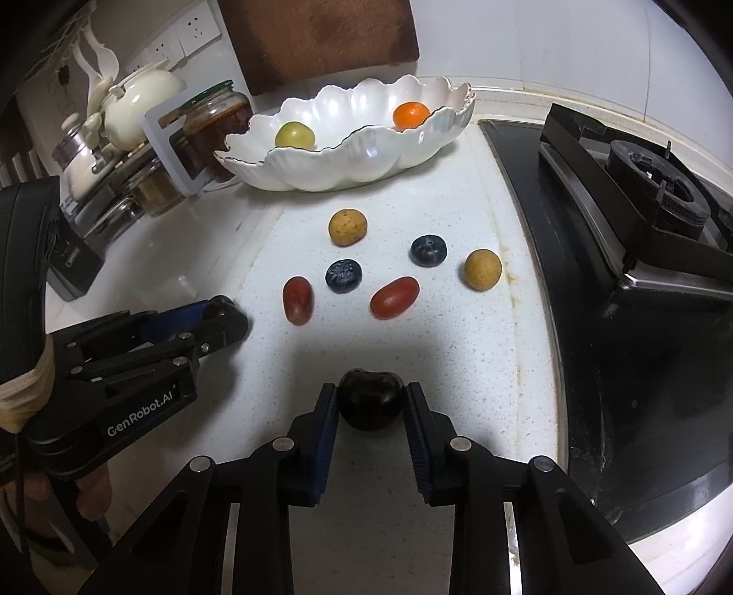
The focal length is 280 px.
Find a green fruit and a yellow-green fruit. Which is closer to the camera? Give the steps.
Green fruit: pixel (296, 135), depth ≈ 27.1 cm
Yellow-green fruit: pixel (482, 269), depth ≈ 14.3 cm
Depths: 14.3 < 27.1
Answer: yellow-green fruit
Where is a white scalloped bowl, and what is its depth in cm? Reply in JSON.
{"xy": [360, 149], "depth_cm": 17.3}
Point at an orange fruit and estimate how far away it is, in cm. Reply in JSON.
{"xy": [411, 114], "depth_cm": 25.6}
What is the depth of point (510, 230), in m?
0.18
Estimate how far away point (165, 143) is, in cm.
25.4
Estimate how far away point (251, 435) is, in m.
0.13
